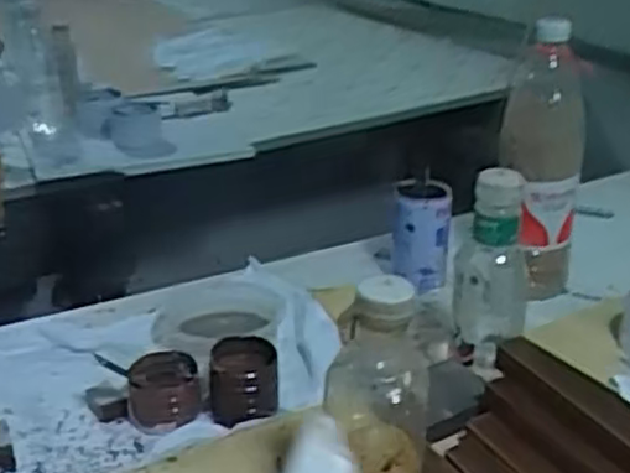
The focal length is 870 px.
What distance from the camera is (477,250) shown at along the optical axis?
0.773 metres

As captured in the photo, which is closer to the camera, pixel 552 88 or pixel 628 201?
pixel 552 88

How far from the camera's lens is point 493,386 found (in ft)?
2.447

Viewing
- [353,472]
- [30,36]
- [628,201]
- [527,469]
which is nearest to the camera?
[353,472]

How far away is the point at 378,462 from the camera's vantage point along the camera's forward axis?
0.588 metres

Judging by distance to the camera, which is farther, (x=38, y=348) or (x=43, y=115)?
(x=43, y=115)

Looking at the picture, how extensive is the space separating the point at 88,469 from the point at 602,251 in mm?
760

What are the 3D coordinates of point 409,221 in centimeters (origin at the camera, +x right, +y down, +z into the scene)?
(10.4, -1.7, 96.8)

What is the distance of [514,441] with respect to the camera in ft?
2.374

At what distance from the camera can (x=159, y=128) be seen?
1541mm

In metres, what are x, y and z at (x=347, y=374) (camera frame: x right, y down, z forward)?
(0.022, 0.095, 0.600)

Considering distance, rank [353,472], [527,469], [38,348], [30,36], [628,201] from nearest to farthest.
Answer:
[353,472], [527,469], [38,348], [628,201], [30,36]

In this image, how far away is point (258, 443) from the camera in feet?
2.437

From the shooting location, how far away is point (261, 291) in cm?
96.0

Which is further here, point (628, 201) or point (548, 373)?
point (628, 201)

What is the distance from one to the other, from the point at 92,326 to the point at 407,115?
101.6cm

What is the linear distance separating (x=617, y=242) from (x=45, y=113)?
3.057 feet

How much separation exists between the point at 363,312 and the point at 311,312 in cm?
34.9

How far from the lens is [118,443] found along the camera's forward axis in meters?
0.767

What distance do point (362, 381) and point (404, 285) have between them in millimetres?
76

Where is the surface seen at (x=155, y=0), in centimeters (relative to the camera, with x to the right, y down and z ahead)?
(-50.7, -74.8, 276.7)

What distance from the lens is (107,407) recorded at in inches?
31.36

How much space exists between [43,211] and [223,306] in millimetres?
494
